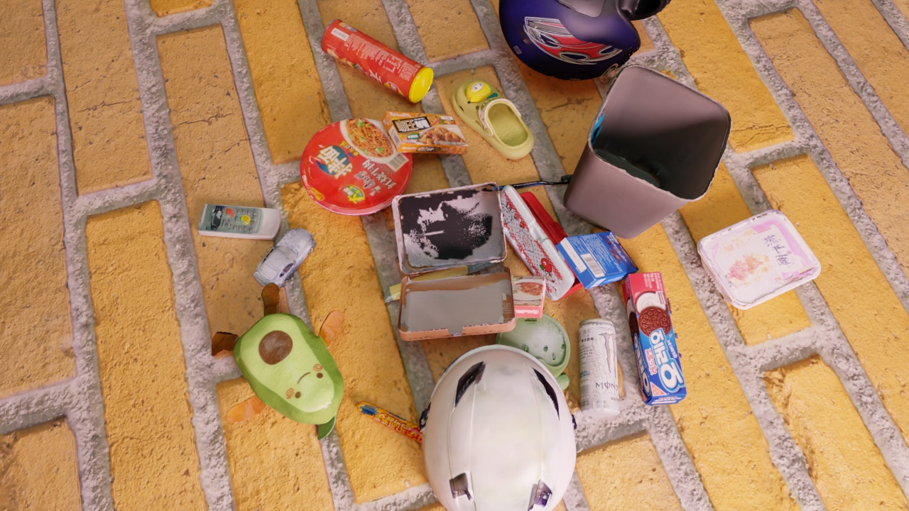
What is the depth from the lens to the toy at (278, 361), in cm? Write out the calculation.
Edge pixels: (270, 283), (321, 439)
Real size parallel to the image plane ≈ 24.9 cm
Apparent size = √((321 − 270)² + (439 − 283)²) = 164 px
Focal length ≈ 650 px
Depth = focal length × real size / apparent size = 650 × 24.9 / 164 = 98.7 cm
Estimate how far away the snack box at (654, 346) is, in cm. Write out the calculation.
Edge pixels: (641, 272), (667, 404)
Real size parallel to the image plane ≈ 21.5 cm
Apparent size = √((667 − 641)² + (404 − 272)²) = 135 px
Depth = focal length × real size / apparent size = 650 × 21.5 / 135 = 103.5 cm
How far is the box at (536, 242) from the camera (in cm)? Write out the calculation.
Edge pixels: (501, 188), (575, 291)
Real size parallel to the image plane ≈ 21.0 cm
Apparent size = √((575 − 501)² + (291 − 188)²) = 127 px
Depth = focal length × real size / apparent size = 650 × 21.0 / 127 = 107.5 cm
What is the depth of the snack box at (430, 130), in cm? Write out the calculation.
Edge pixels: (387, 132), (462, 134)
Real size parallel to the image plane ≈ 13.4 cm
Apparent size = √((462 − 387)² + (134 − 132)²) = 75 px
Depth = focal length × real size / apparent size = 650 × 13.4 / 75 = 116.1 cm
